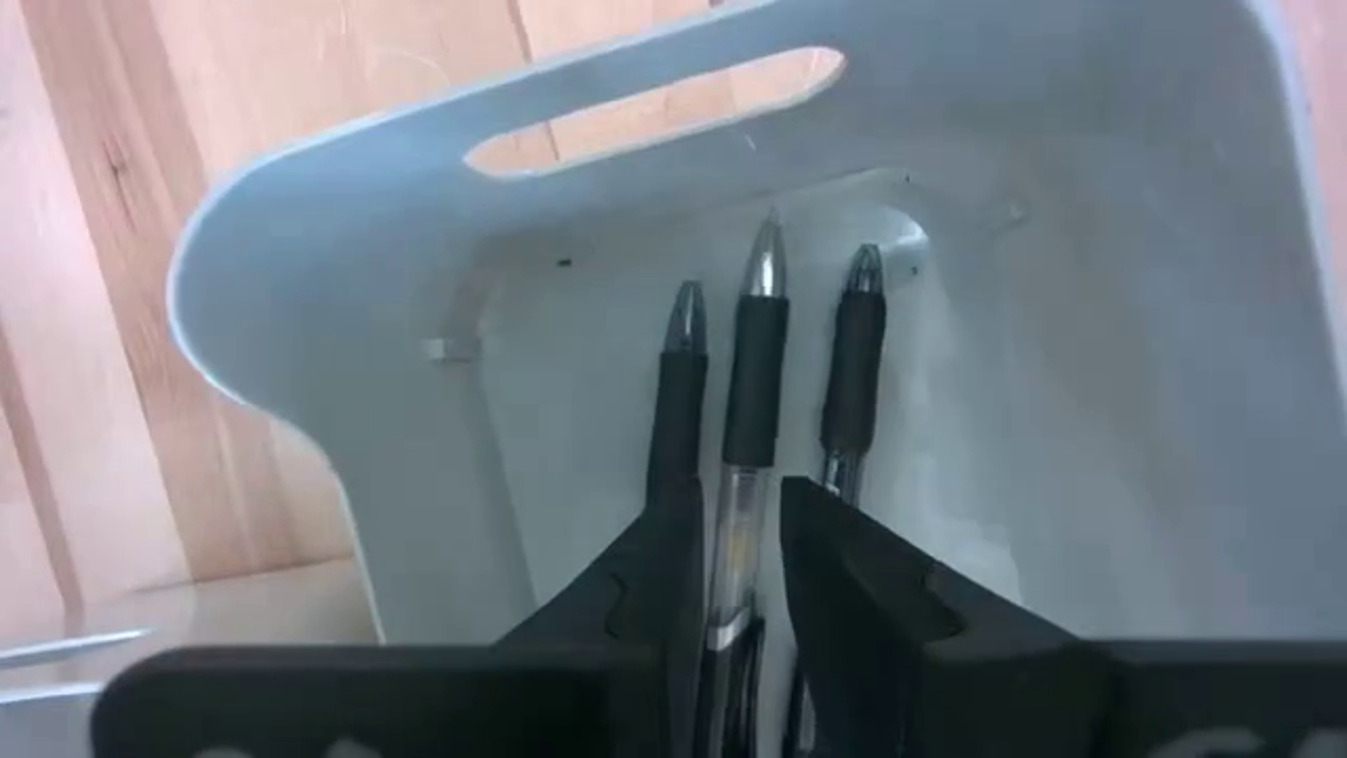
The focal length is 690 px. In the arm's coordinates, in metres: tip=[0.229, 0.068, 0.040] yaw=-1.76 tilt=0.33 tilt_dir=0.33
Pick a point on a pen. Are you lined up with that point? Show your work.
Pen: pixel (752, 358)
Going straight down, the gripper lands at: (755, 449)
Gap right in the image: about -0.001 m
Gap up in the image: about 0.020 m
Image right, in the arm's axes = (cos(yaw), sin(yaw)) = (cos(-1.76), sin(-1.76)) = (-0.188, -0.982)
Image up, in the arm's axes = (-sin(yaw), cos(yaw)) = (0.982, -0.188)
Move = gap right * image right + gap up * image up = -0.001 * (-0.188, -0.982) + 0.020 * (0.982, -0.188) = (0.020, -0.003) m
Goal = tip + move = (0.229, 0.068) + (0.020, -0.003) = (0.249, 0.065) m
Distance to move = sqrt(0.020^2 + (-0.003)^2) = 0.02022 m
Lined up (within 0.02 m)? 0.02022 >= 0.02, so no
